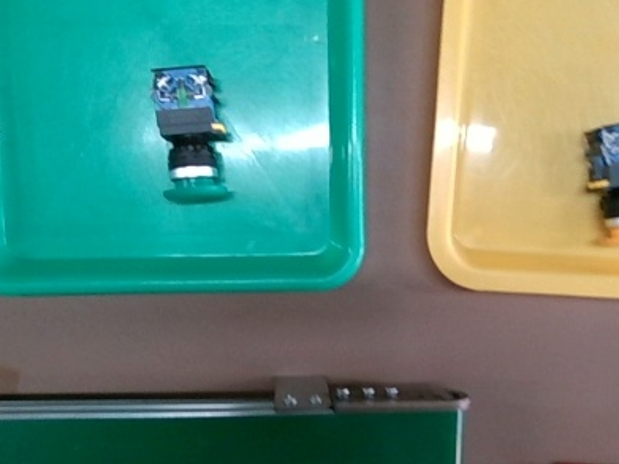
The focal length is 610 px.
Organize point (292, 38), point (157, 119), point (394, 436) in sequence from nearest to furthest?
point (394, 436)
point (157, 119)
point (292, 38)

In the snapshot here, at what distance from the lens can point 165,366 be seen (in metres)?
0.417

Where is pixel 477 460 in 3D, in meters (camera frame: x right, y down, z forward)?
(0.120, 0.163, 0.420)

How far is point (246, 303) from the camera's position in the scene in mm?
415

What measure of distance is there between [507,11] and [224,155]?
0.208 meters

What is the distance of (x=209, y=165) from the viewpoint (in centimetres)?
38.4

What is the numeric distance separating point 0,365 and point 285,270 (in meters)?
0.203

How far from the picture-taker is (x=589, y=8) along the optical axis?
404 mm

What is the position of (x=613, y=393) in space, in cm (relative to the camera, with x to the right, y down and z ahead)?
(21.9, 11.6, 41.7)

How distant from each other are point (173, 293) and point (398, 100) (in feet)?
0.644

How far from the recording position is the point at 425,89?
0.407m

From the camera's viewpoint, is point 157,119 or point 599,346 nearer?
point 157,119

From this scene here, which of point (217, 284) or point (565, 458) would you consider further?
point (565, 458)

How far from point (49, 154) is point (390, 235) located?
22.7cm

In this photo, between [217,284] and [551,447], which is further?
[551,447]

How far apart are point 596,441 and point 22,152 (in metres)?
0.440

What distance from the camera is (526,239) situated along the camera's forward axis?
411 millimetres

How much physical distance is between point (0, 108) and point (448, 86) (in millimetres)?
284

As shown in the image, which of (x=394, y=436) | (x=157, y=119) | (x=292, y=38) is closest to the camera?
(x=394, y=436)

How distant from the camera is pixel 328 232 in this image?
0.411 metres

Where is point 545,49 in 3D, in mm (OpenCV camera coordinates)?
(156, -120, 405)

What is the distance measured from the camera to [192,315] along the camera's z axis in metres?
0.415

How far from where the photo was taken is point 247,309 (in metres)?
0.415
